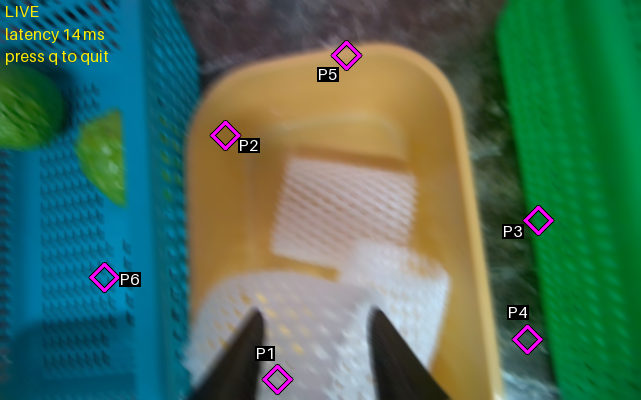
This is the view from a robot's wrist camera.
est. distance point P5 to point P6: 10.8 inches
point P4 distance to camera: 6.4 inches
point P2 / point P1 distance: 5.6 inches
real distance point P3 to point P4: 3.3 inches
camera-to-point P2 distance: 6.4 inches
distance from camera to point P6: 8.3 inches
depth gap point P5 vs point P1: 1.0 inches
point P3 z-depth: 6.0 inches
